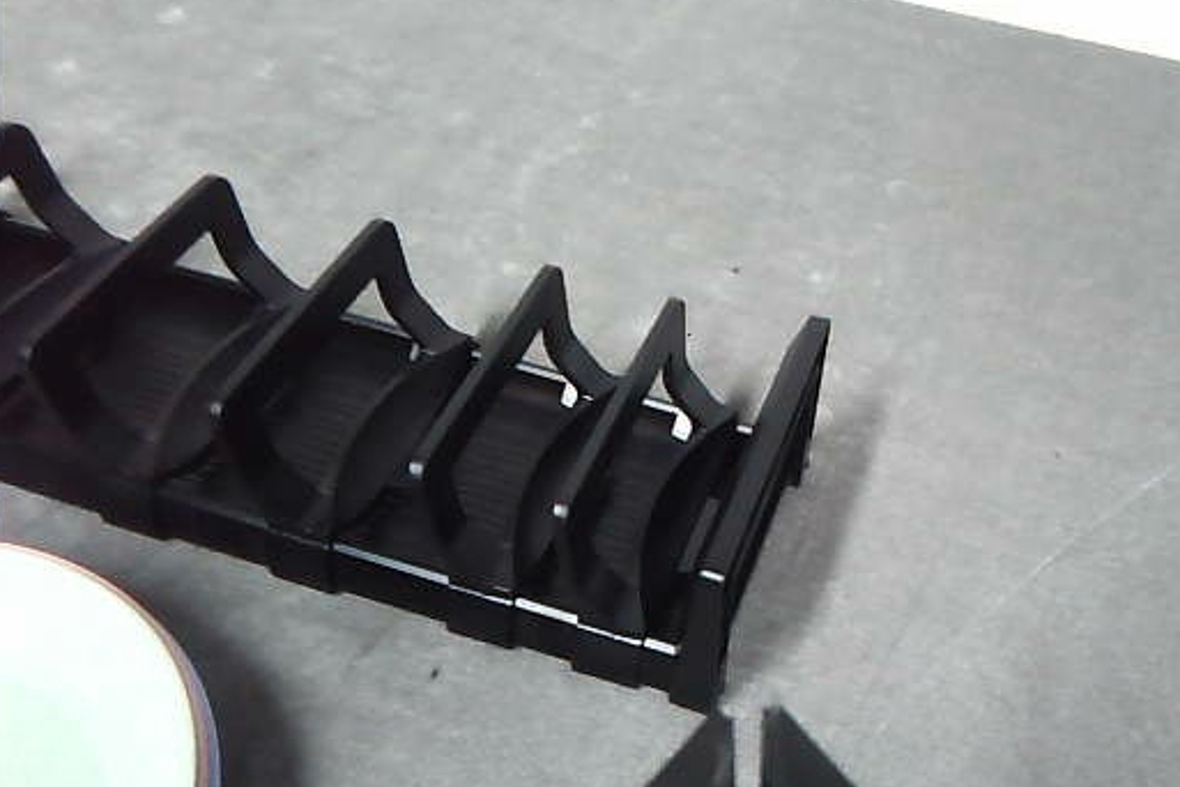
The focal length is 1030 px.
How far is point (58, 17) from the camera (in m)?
0.581
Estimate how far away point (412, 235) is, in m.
0.485
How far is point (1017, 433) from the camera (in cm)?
43.5
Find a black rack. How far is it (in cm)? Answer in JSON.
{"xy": [564, 512], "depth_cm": 30.0}
